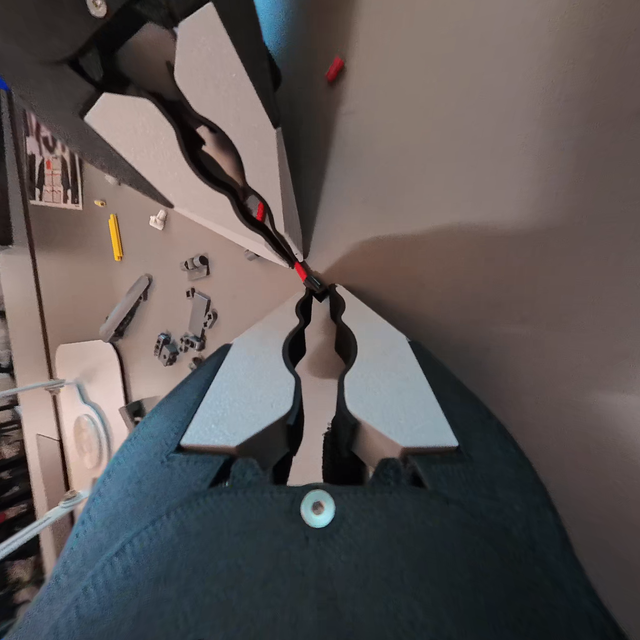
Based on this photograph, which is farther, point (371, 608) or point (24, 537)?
point (24, 537)

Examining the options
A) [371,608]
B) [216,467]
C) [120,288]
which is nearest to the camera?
[371,608]

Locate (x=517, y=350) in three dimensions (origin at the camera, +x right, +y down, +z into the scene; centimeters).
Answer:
(8.2, 1.3, 11.4)

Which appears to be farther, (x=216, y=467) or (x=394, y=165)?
(x=394, y=165)

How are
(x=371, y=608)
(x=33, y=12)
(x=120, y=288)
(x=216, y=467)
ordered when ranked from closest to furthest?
(x=371, y=608) < (x=216, y=467) < (x=33, y=12) < (x=120, y=288)

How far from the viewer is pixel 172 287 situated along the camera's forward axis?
9.00 inches

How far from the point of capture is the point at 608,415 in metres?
0.101

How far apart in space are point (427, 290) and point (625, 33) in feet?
0.341

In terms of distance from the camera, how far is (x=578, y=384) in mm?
105

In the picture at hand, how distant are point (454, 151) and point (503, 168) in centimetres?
2.1

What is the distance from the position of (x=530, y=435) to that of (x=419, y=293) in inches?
2.92

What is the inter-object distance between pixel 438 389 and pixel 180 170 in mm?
132

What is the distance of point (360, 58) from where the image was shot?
0.445 ft

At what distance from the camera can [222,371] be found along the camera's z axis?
0.273 ft

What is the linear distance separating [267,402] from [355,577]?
4.1 cm

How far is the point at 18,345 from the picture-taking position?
44.6cm

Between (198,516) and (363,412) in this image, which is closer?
(198,516)

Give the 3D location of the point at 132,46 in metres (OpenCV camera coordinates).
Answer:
(-0.072, -0.105, 0.105)

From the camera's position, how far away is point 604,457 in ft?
0.338

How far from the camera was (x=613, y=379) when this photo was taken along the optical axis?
0.328 ft

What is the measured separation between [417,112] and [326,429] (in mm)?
170

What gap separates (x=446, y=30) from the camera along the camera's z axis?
0.117 meters

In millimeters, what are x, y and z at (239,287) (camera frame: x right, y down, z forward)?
(-56, -22, 190)
